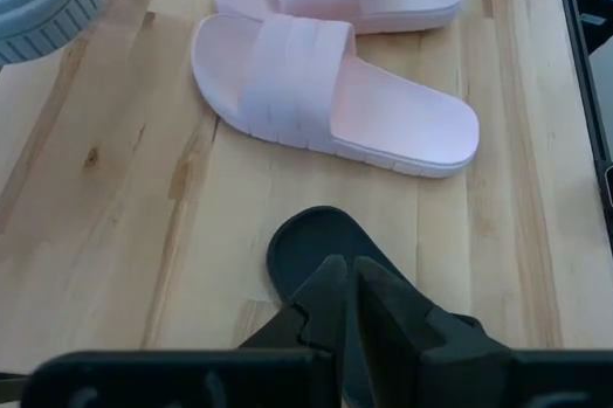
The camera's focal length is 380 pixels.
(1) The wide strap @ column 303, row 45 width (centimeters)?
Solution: 6.8 centimeters
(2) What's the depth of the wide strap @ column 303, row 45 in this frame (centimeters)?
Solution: 28.6 centimeters
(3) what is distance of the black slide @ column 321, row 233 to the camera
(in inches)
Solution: 10.6 inches
